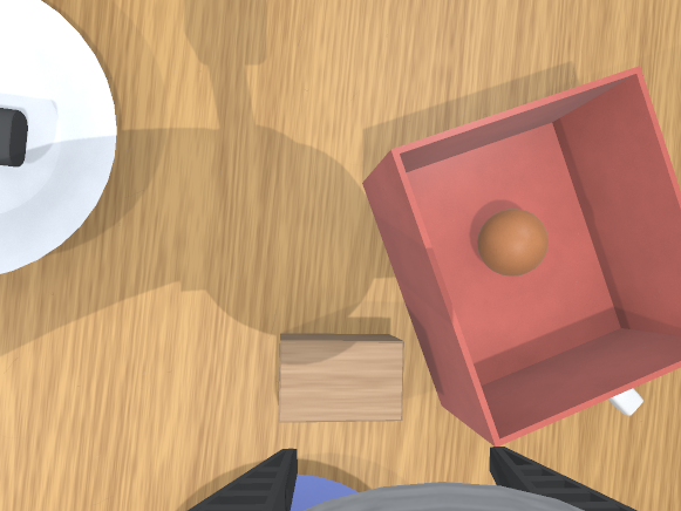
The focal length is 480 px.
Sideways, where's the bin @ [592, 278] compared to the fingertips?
right: 15.6 cm

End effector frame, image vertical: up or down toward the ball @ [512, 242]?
up

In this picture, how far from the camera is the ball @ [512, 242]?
~28.8 cm

